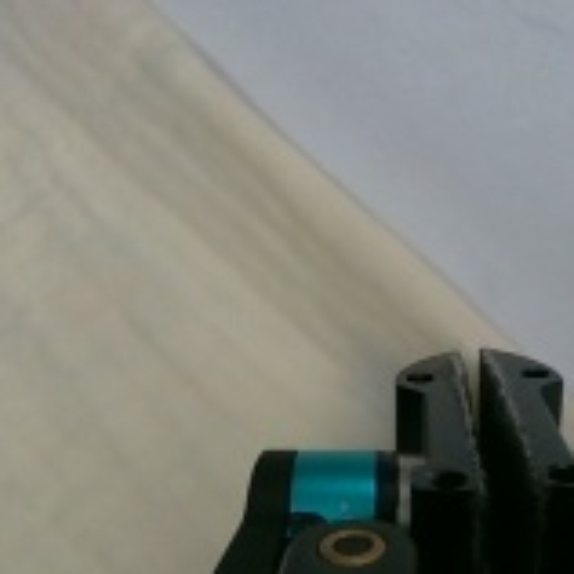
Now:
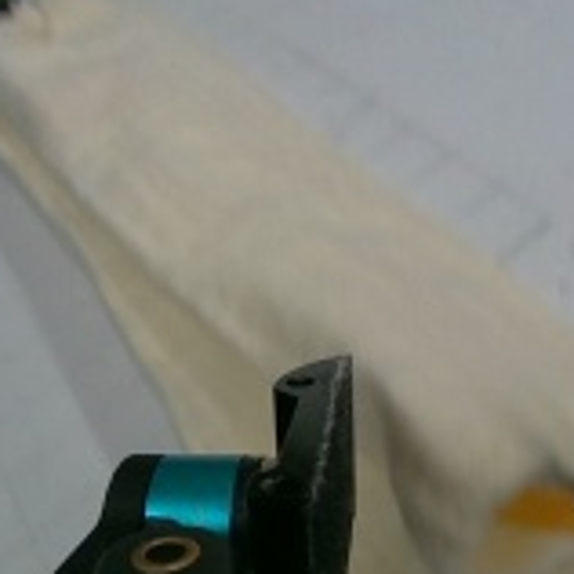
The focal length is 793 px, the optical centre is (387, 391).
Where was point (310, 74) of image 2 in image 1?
[88, 62]
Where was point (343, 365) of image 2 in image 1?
on the gripper
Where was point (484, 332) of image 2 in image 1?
out of view
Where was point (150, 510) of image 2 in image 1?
on the gripper
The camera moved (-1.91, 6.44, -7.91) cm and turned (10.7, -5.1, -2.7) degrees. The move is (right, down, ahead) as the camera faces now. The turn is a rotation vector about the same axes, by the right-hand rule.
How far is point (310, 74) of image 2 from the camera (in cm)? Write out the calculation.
In image 1: (88, 62)
Lens distortion: small
Corrected for the turn = (88, 62) rotated by (-10.7, 5.1, 2.7) degrees = (192, 221)
Shift in y = 221 - 74 = 147 px
Pixels from centre = 221 - 391 = -170 px
Depth = (focal length * move down - pixels from centre * move ahead) / shift = (793 * 6.44 - (-170) * (-7.91)) / 147 = (5106.92 - 1344.7) / 147 = 3762.22 / 147 = 25.6 cm
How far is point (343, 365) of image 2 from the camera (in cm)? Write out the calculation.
In image 1: it moves with the camera, so can't triangulate
Estimated depth: about 10.3 cm
